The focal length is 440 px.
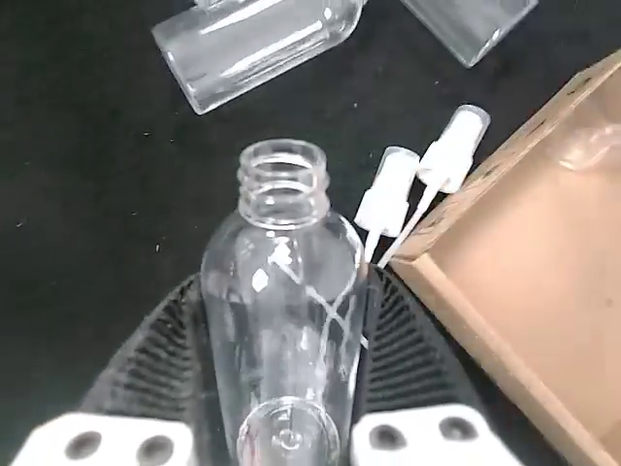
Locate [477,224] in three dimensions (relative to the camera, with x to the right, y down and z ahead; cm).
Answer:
(8.9, -0.1, 22.5)

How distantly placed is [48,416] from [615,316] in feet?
0.937

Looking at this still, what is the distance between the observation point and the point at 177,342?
0.100 metres

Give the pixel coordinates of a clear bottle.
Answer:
[285,331]

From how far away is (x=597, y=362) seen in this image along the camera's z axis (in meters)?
0.225

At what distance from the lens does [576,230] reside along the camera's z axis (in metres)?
0.229

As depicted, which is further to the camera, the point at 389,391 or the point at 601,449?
the point at 601,449

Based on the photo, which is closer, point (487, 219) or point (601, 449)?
point (601, 449)

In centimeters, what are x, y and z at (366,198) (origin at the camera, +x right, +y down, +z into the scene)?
(3.0, -1.4, 21.3)

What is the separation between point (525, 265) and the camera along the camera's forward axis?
0.740ft

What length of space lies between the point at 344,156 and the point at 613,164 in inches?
5.55

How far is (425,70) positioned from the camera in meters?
0.228

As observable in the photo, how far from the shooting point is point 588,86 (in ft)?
0.633

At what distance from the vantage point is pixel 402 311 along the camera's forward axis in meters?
0.107

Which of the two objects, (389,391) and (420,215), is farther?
(420,215)

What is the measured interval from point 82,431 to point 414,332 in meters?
0.069

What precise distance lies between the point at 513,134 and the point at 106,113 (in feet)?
0.676

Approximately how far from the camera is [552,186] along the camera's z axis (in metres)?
0.229
